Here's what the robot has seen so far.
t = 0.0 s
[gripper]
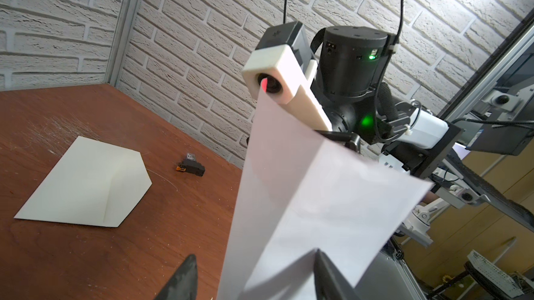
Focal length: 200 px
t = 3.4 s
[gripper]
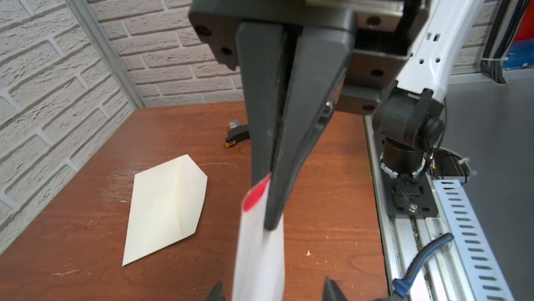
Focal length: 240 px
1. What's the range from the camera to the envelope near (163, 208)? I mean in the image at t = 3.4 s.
About 18.9 inches
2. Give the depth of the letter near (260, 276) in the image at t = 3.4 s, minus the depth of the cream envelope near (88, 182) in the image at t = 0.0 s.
-11.7 inches
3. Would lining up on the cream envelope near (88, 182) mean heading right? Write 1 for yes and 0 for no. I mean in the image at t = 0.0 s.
0
